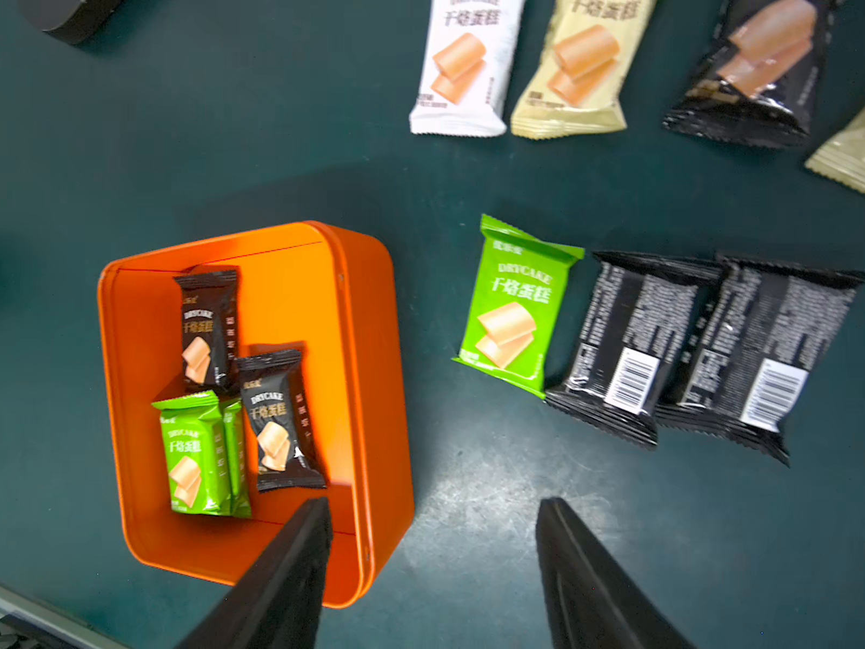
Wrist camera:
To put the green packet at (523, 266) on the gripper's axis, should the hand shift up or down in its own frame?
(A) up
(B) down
(A) up
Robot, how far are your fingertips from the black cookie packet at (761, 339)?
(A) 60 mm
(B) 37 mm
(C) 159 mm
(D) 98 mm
(C) 159 mm
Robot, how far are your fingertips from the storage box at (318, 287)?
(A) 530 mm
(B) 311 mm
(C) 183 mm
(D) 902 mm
(C) 183 mm
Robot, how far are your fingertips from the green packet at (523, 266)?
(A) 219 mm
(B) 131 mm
(B) 131 mm
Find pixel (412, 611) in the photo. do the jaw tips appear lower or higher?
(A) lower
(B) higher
(B) higher
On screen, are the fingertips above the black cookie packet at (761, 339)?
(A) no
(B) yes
(A) no
